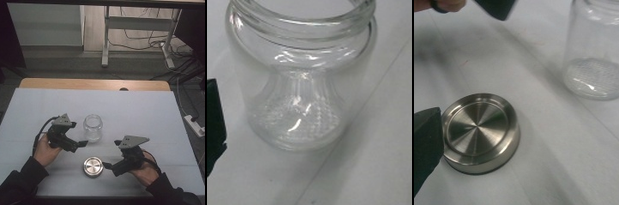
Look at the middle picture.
Q1. does the spot at (337, 169) exceed 10 cm in distance from the camera
A1. yes

Q2. does the spot at (379, 81) exceed 32 cm in distance from the camera
A2. no

Q3. does the spot at (376, 125) exceed 35 cm in distance from the camera
A3. no

